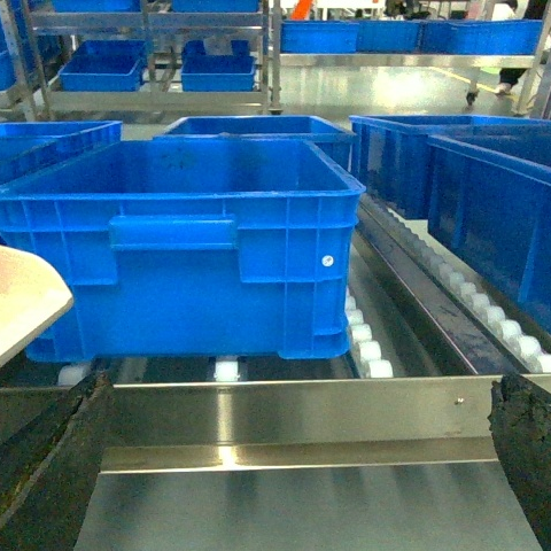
In this wrist-cam shot, is the big blue crate at (x=188, y=247) on the left or the right side of the fingers?
=> left
How much does the wrist need to advance for the fingertips to be even with the big blue crate at (x=188, y=247)? Answer in mm.
=> 266 millimeters
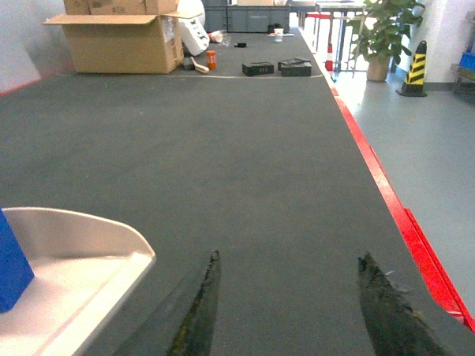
In this wrist-cam shot, is the red strip at (x=437, y=280) on the left or the right side of the fingers?
=> right
How much does the wrist need to advance for the fingertips to be even with the red strip at (x=437, y=280)? Answer in mm.
=> 239 millimeters
